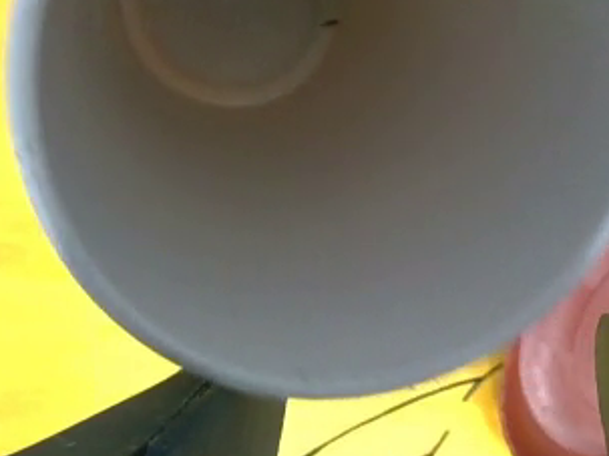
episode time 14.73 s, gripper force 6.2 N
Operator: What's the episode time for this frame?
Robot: 14.73 s
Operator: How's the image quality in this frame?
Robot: It's soft and a bit blurry, with the yellow areas very bright.
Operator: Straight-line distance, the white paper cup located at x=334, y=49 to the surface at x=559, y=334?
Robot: approximately 13.9 centimeters
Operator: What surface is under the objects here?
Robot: They're over a bright yellow surface with some dark branch-like lines on it.
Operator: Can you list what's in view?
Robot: A big grey-white cup-like container seen from its open end, part of a reddish round object, a yellow surface with dark lines, and dark gripper parts at the edge.
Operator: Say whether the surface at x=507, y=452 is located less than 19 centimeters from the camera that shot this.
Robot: no
